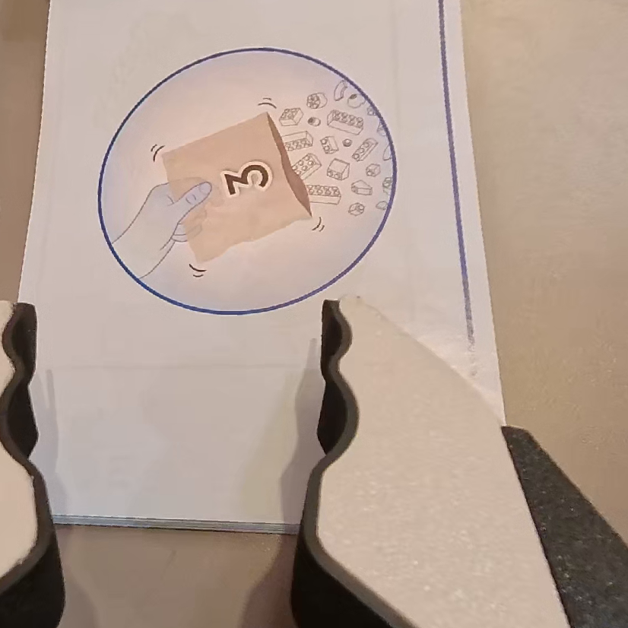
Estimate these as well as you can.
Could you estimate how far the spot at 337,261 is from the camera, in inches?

6.7 inches.

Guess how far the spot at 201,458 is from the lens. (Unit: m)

0.148 meters.

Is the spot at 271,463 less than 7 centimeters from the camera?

Nope.

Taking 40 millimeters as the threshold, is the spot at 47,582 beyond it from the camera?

Yep.

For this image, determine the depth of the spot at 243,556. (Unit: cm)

14.3 centimeters.

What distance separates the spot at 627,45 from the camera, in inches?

7.8 inches.

